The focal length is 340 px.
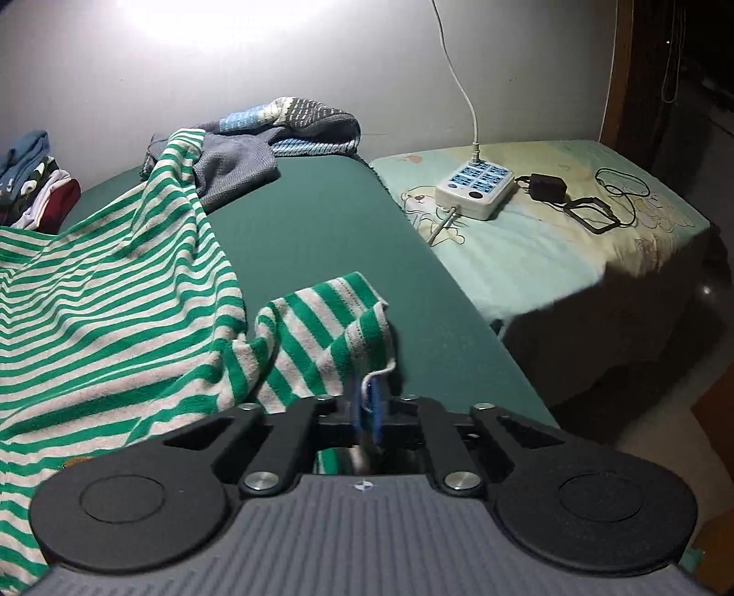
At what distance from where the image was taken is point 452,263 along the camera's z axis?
0.435 metres

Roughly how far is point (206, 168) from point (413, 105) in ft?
1.586

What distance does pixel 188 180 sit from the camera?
334 millimetres

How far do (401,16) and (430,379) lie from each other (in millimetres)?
674

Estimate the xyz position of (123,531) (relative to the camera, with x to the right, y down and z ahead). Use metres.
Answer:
(-0.039, 0.038, 0.035)

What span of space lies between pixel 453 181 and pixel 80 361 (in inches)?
21.83

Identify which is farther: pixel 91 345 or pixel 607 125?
pixel 607 125

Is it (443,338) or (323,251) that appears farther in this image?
(323,251)

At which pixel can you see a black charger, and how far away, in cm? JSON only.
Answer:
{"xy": [546, 186], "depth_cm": 53.3}

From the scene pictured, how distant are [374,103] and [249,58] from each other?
26.7 cm

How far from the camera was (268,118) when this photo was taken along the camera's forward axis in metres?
0.441

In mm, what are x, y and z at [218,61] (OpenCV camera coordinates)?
(-257, -422, 460)

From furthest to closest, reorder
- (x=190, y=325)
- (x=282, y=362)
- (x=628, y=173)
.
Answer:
(x=628, y=173)
(x=190, y=325)
(x=282, y=362)

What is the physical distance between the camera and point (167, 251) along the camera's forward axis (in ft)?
0.917

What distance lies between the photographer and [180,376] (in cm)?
18.5

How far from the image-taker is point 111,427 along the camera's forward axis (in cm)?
15.8

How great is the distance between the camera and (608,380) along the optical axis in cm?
86.3

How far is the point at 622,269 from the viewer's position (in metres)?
0.428
